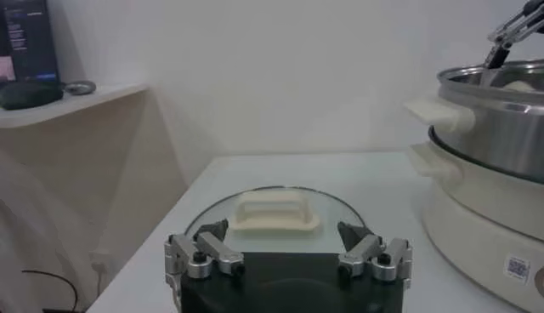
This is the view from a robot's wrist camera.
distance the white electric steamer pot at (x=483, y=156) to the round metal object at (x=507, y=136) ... 0.030 meters
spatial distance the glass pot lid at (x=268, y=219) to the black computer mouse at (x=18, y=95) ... 0.484 meters
